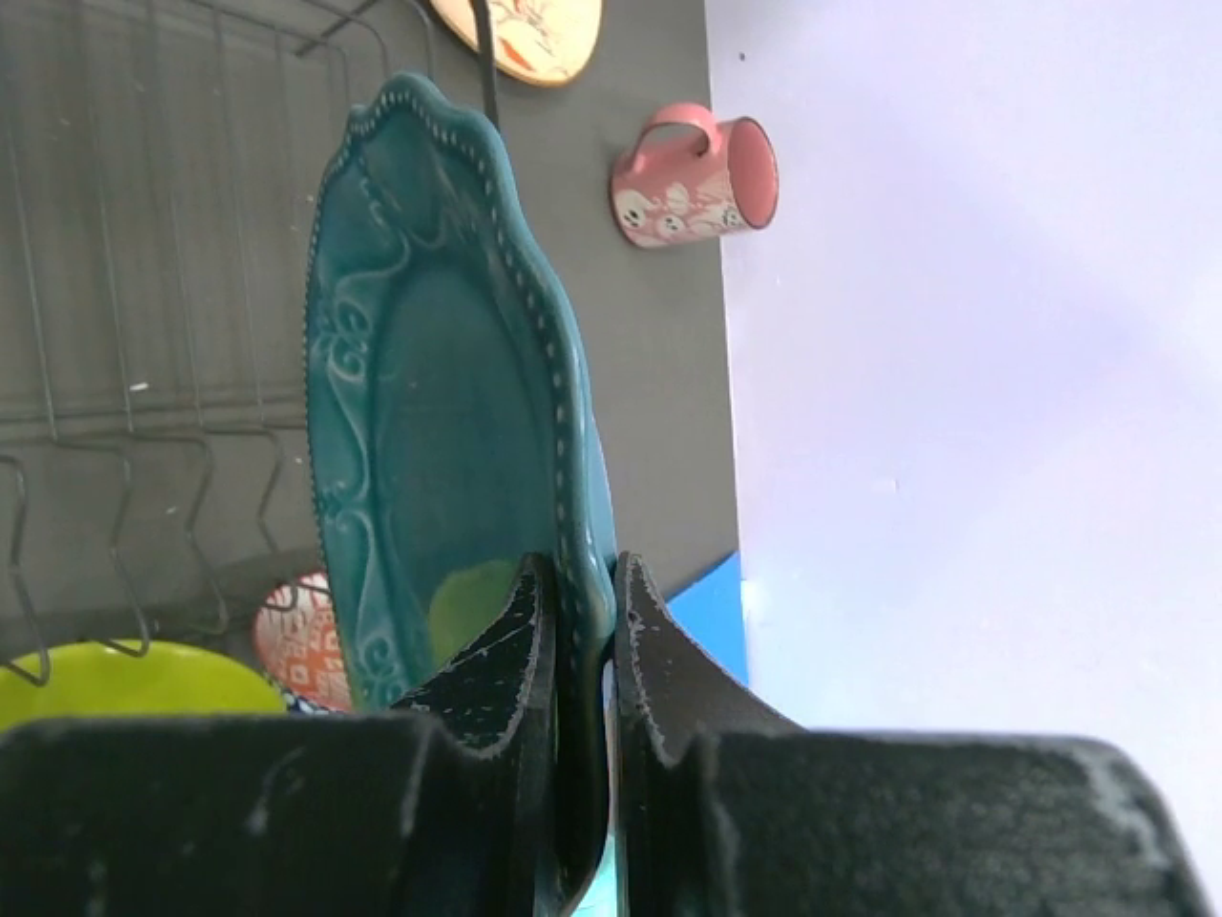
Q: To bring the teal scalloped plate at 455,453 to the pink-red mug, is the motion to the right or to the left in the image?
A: right
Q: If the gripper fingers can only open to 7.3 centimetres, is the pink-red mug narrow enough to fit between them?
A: No
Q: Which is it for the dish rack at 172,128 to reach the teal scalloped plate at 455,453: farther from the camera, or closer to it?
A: closer
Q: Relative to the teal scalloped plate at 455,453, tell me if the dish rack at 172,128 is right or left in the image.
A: left
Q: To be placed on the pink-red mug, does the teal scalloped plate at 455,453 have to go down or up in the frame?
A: up
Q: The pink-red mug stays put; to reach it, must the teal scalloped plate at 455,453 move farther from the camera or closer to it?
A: farther
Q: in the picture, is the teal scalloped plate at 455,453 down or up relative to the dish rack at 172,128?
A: down
